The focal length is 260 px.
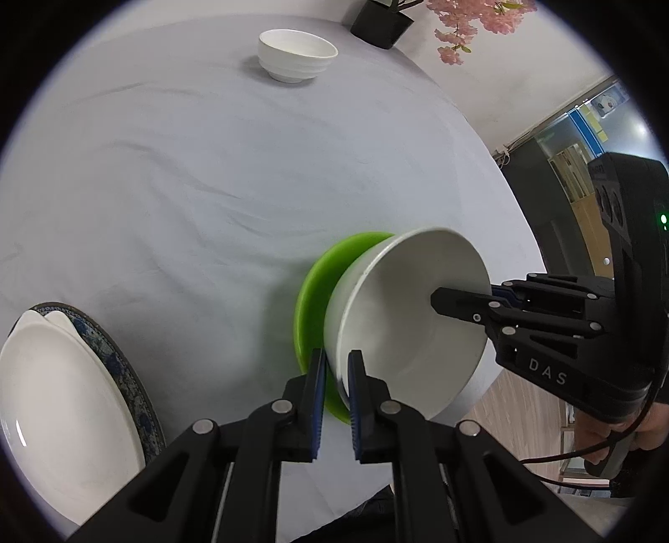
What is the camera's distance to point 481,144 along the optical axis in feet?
1.255

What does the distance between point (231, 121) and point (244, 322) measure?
0.597 ft

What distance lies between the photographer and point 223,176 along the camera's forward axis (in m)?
0.175

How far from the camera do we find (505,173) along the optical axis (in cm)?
168.6

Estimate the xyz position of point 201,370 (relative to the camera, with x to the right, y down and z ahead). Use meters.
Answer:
(-0.080, 0.053, 0.138)

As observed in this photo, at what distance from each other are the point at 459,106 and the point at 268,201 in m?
1.210

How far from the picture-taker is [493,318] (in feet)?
0.414

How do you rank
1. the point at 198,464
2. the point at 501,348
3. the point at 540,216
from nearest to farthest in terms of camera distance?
the point at 198,464 < the point at 501,348 < the point at 540,216

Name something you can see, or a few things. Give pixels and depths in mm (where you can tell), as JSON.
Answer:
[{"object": "blue-patterned plate", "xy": [121, 368], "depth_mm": 109}, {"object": "white plate", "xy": [54, 401]}]

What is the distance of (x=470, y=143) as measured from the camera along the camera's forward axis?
35.9 centimetres

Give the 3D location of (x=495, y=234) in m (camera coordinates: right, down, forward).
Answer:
(0.231, -0.071, 0.307)

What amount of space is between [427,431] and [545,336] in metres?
0.090

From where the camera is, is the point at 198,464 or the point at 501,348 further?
the point at 501,348

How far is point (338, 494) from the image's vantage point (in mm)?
145

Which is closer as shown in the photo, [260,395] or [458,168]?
[260,395]

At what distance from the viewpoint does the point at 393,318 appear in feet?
0.576

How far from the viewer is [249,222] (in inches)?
6.87

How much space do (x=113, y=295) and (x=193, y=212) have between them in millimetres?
81
